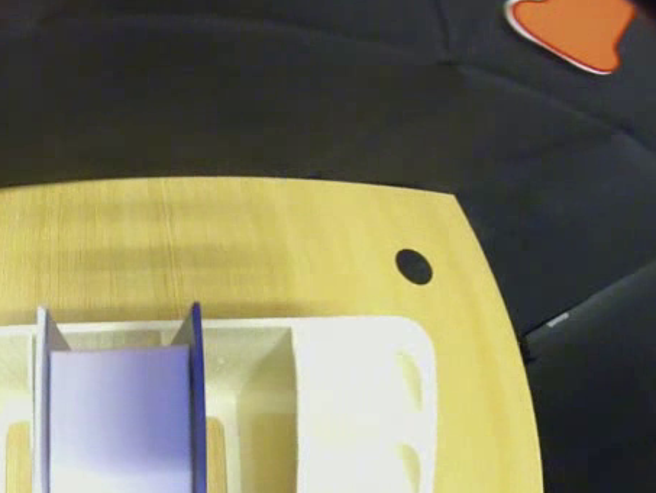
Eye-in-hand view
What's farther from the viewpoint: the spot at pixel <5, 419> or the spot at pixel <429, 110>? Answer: The spot at pixel <429, 110>
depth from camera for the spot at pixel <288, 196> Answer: 60.9 cm
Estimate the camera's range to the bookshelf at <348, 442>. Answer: 27.1 cm
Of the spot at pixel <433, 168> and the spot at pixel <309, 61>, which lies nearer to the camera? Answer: The spot at pixel <309, 61>
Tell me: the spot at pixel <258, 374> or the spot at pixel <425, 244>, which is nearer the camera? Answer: The spot at pixel <258, 374>
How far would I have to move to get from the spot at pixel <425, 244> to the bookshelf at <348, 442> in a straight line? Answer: 41.6 cm
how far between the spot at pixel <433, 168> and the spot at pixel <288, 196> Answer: 19.7 cm
